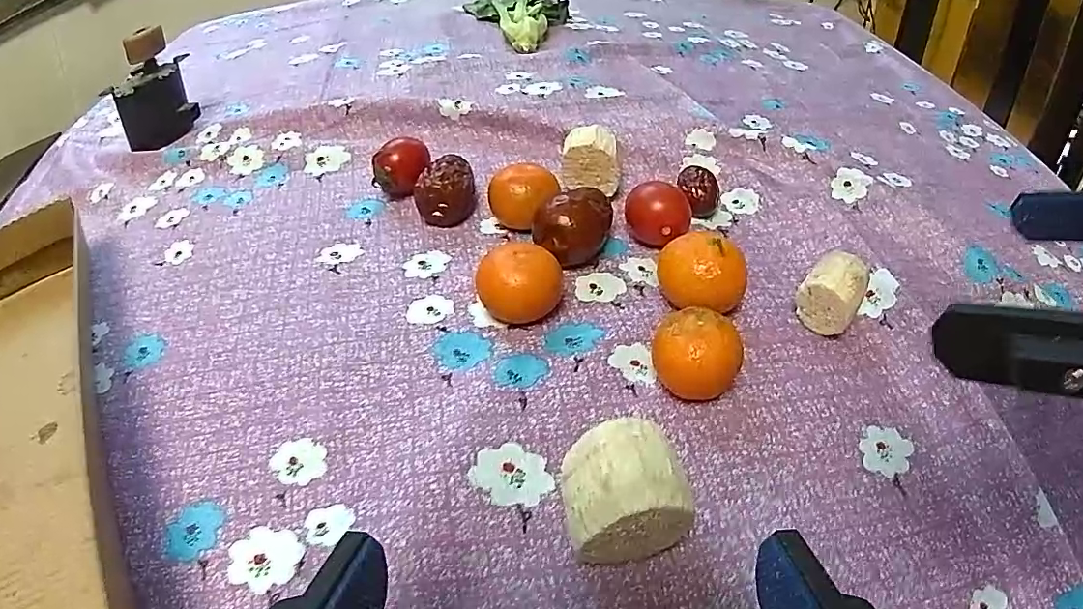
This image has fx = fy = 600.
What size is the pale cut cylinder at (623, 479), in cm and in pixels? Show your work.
Real span ≈ 4.1 cm
Edge pixels: (611, 419), (639, 559)
Span in pixels = √((639 - 611)² + (559 - 419)²) = 143 px
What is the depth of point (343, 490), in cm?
17.7
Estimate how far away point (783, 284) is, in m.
0.258
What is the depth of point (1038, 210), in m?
0.160
